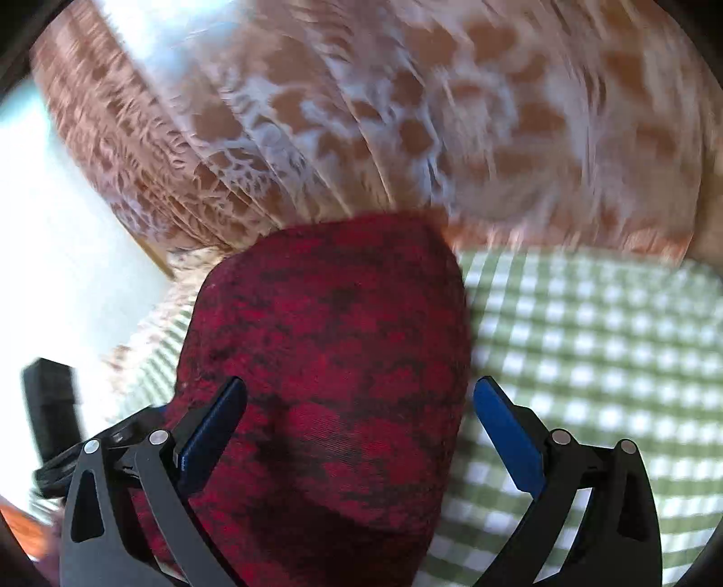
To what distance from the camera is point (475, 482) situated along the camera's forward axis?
15.1cm

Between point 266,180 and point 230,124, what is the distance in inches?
3.83

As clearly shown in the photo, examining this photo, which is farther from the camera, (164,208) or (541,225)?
(164,208)

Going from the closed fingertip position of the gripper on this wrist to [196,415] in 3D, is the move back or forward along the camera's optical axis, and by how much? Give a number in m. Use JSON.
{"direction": "back", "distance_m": 0.052}

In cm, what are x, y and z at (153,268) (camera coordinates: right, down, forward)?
(-135.1, -21.2, 143.1)

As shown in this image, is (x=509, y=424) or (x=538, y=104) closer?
(x=509, y=424)

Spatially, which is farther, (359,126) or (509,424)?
(359,126)

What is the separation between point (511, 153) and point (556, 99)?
77mm

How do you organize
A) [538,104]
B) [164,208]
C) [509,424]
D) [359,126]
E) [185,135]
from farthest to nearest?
1. [164,208]
2. [185,135]
3. [359,126]
4. [538,104]
5. [509,424]

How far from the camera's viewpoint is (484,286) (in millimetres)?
264

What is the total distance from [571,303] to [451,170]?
0.600ft

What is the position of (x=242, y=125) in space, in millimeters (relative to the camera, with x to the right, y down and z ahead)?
(-140, -205, 257)

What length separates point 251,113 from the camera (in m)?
0.236

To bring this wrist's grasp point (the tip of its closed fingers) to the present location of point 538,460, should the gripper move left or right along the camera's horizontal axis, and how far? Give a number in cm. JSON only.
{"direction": "right", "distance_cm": 4.8}

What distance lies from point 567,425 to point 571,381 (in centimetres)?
3.5

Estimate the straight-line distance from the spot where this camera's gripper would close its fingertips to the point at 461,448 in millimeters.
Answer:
111

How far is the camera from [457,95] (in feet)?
0.594

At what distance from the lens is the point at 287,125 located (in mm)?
245

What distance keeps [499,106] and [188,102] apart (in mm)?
347

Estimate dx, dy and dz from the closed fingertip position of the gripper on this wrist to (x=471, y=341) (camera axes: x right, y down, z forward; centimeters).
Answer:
(9.6, -0.1, 10.2)

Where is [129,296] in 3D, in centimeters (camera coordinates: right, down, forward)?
(-146.4, -2.7, 131.0)

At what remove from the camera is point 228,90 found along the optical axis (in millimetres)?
208

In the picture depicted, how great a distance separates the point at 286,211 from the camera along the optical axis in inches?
15.42

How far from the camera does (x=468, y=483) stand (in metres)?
0.153

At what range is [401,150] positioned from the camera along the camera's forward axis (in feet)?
0.834

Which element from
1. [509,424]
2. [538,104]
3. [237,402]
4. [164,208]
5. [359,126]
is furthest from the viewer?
[164,208]
